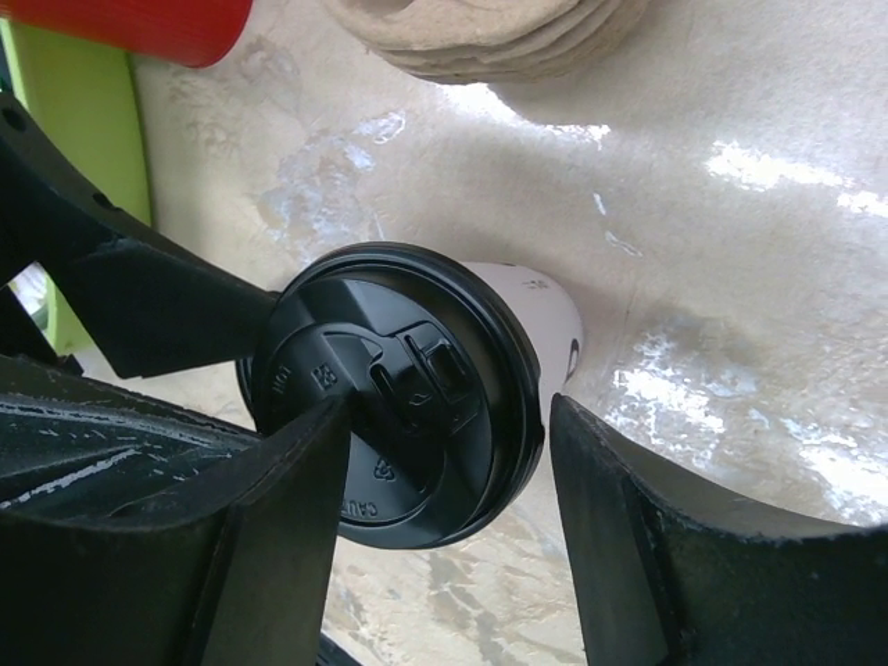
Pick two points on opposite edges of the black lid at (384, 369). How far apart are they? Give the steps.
True size ≈ 8.5 cm
Opposite edges: (307, 271), (498, 513)
Size in pixels = √((498 − 307)² + (513 − 271)²) = 308 px
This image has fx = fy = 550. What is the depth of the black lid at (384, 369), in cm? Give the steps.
Depth = focal length × true size ÷ size in pixels = 550 × 8.5 ÷ 308 = 15.2 cm
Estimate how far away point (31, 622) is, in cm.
4.2
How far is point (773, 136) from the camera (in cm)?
19.0
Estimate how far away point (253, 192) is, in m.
0.324
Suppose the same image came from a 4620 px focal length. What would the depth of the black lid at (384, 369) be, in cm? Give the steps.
Depth = focal length × true size ÷ size in pixels = 4620 × 8.5 ÷ 308 = 127.5 cm
